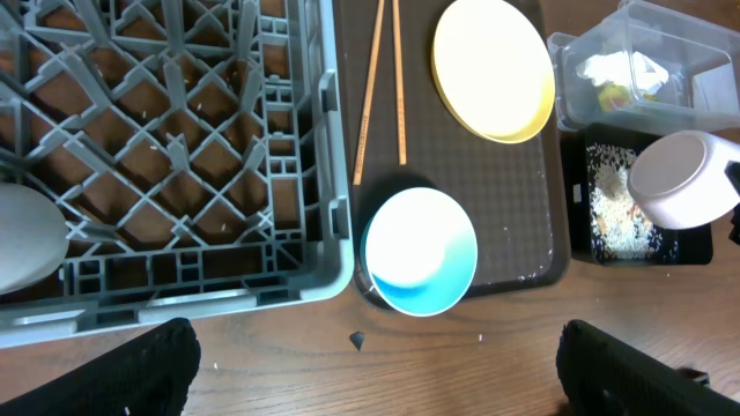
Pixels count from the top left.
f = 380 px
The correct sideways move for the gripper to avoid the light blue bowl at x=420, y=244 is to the left.
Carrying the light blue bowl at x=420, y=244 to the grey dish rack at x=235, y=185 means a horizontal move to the left in the frame.
